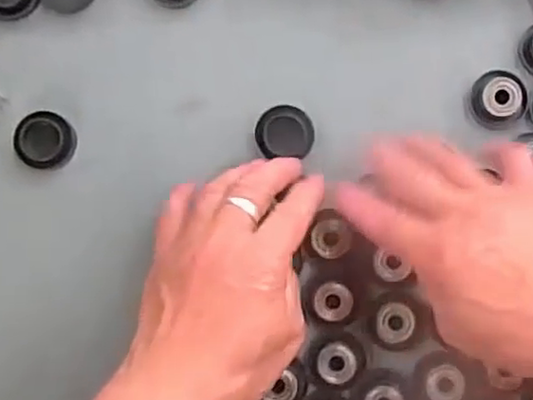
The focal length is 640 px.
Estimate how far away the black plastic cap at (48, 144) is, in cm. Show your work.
Edges: (13, 140), (76, 140)
Actual span ≈ 3.5 cm
Span in the image = 76 - 13 = 63 px
Depth = focal length * actual span / span in the image = 640 * 3.5 / 63 = 35.6 cm
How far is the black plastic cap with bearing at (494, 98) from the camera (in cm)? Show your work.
Edges: (469, 98), (527, 98)
Actual span ≈ 3.2 cm
Span in the image = 527 - 469 = 58 px
Depth = focal length * actual span / span in the image = 640 * 3.2 / 58 = 35.3 cm
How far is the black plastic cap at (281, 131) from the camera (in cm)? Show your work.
Edges: (254, 131), (314, 131)
Actual span ≈ 3.4 cm
Span in the image = 314 - 254 = 60 px
Depth = focal length * actual span / span in the image = 640 * 3.4 / 60 = 36.3 cm
